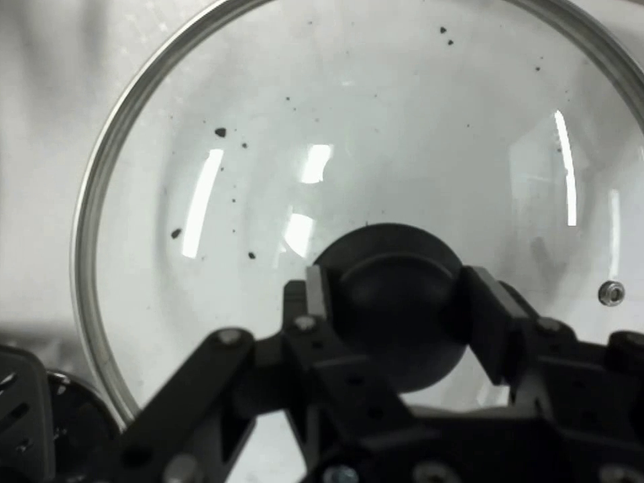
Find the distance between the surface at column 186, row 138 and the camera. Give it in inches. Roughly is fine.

10 inches.

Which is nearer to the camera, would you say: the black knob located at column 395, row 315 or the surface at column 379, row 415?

The surface at column 379, row 415.

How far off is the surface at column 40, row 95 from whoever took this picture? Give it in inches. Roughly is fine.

10 inches.

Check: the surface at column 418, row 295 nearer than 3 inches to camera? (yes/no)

No.

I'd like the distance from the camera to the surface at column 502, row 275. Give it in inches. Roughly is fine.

12 inches.

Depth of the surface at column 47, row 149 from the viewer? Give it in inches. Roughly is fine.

10 inches.

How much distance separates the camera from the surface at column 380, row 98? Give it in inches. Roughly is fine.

11 inches.

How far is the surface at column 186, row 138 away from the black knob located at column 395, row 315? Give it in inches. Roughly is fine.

7 inches.

